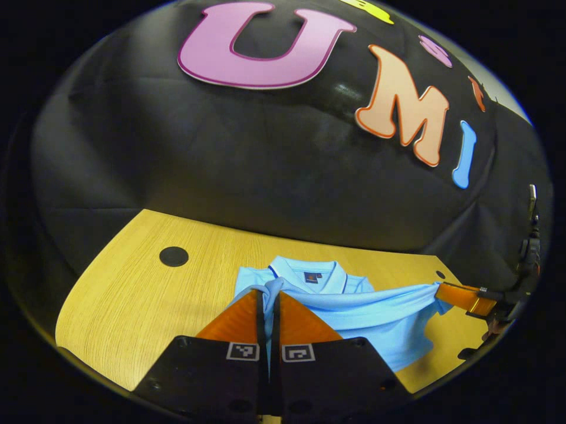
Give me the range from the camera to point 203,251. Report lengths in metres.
0.305
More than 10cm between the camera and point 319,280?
Yep.
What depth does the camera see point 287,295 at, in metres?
0.133
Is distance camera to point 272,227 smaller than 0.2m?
Nope.
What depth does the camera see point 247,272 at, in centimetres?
28.7
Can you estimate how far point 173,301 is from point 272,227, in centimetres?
26.4
